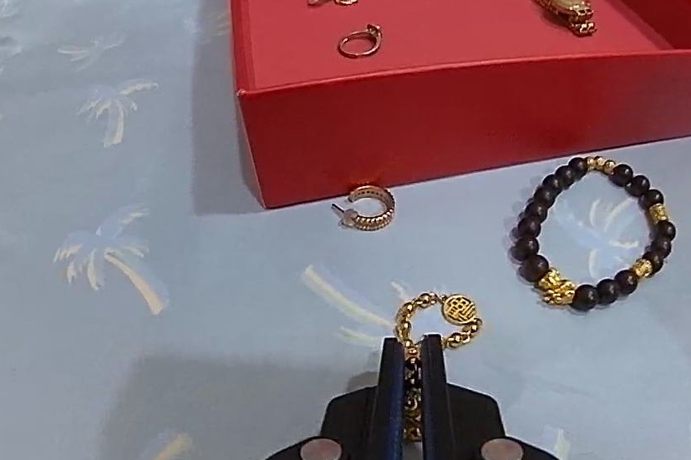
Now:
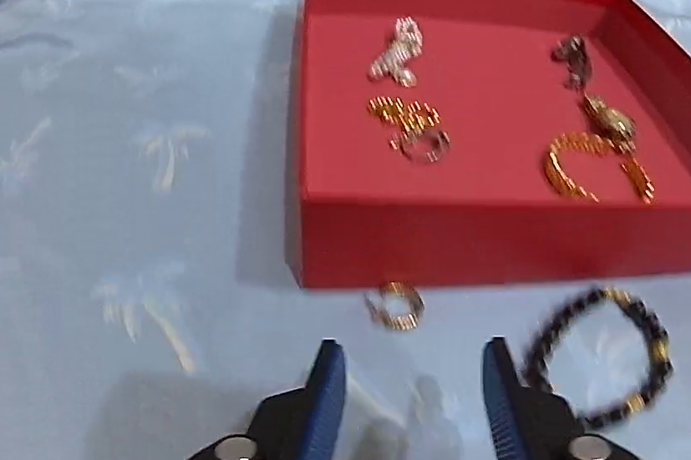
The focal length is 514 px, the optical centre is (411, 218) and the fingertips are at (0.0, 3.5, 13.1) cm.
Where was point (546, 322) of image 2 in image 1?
[529, 198]
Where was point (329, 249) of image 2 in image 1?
[284, 154]
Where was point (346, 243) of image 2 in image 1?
[301, 144]
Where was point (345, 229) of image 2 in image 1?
[297, 127]
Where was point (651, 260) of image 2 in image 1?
[630, 125]
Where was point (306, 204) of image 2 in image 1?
[248, 100]
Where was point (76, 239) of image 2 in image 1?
[34, 210]
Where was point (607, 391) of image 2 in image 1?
[609, 257]
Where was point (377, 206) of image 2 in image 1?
[325, 91]
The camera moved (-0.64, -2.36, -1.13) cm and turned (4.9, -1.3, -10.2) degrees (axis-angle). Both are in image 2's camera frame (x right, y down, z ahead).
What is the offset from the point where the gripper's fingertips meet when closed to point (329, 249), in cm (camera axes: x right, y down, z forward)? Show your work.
Match in image 1: (284, 154)
Lens distortion: small
With the camera's turn undone = (284, 154) rotated by (-4.9, 1.3, 10.2) degrees = (307, 178)
Parallax in y = 178 − 249 = -71 px
Pixels from centre = 178 − 218 = -40 px
Depth = (focal length × move down − pixels from centre × move ahead) ÷ parallax = (514 × (-2.36) − (-40) × (-1.13)) ÷ (-71) = (-1213.04 − 45.2) ÷ (-71) = -1258.24 ÷ (-71) = 17.7 cm
Right of the camera = (x − centre x) × depth ÷ focal length = (329 − 411) × 17.7 ÷ 514 = -2.8 cm
Down from the camera = (y − centre y) × depth ÷ focal length = (249 − 218) × 17.7 ÷ 514 = 1.1 cm
Offset = (right, down, depth) − fingertips = (-2.8, 1.1, 17.7) − (0.0, 3.5, 13.1) = (-2.8, -2.4, 4.6) cm
Is that point where the fingertips would close? no
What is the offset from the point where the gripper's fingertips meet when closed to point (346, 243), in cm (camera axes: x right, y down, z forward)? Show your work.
Match in image 1: (301, 144)
Lens distortion: small
With the camera's turn undone = (301, 144) rotated by (-4.9, 1.3, 10.2) degrees = (325, 171)
Parallax in y = 171 − 243 = -72 px
Pixels from centre = 171 − 218 = -47 px
Depth = (focal length × move down − pixels from centre × move ahead) ÷ parallax = (514 × (-2.36) − (-47) × (-1.13)) ÷ (-72) = (-1213.04 − 53.11) ÷ (-72) = -1266.15 ÷ (-72) = 17.6 cm
Right of the camera = (x − centre x) × depth ÷ focal length = (346 − 411) × 17.6 ÷ 514 = -2.2 cm
Down from the camera = (y − centre y) × depth ÷ focal length = (243 − 218) × 17.6 ÷ 514 = 0.9 cm
Offset = (right, down, depth) − fingertips = (-2.2, 0.9, 17.6) − (0.0, 3.5, 13.1) = (-2.2, -2.6, 4.5) cm
Is that point where the fingertips would close? no
